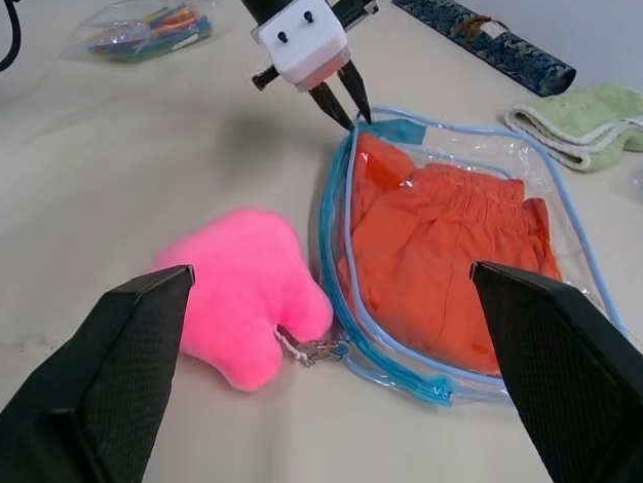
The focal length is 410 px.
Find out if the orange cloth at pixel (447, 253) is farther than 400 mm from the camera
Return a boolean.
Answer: False
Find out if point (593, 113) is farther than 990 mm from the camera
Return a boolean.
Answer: False
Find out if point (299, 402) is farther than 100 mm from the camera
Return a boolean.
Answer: True
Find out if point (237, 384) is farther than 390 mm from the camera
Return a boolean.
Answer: False
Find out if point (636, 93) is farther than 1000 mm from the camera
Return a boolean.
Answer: False
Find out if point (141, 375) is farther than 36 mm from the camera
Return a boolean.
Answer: True
